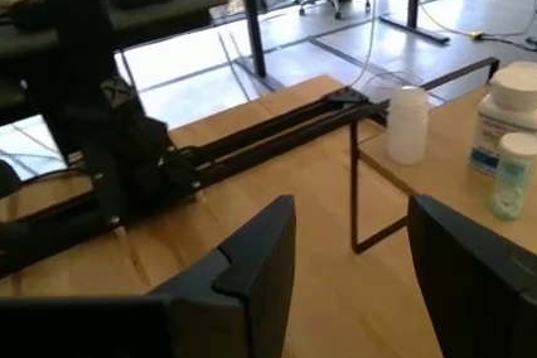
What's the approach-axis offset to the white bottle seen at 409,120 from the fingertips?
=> Approx. 8.9 in.
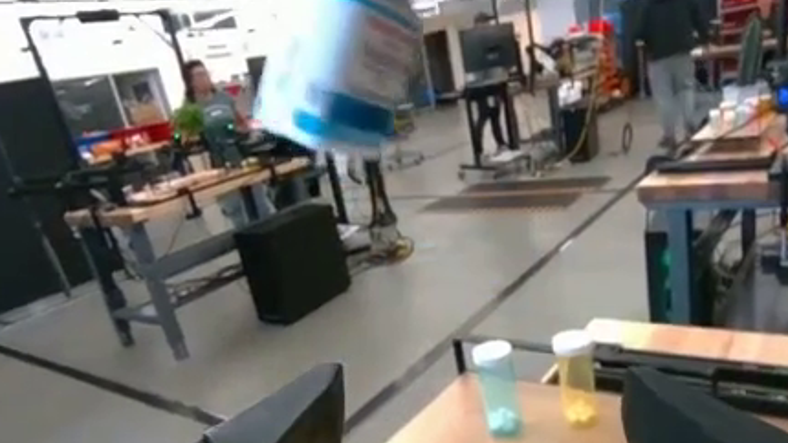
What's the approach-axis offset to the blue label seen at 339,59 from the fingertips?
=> Approx. 4.8 in.
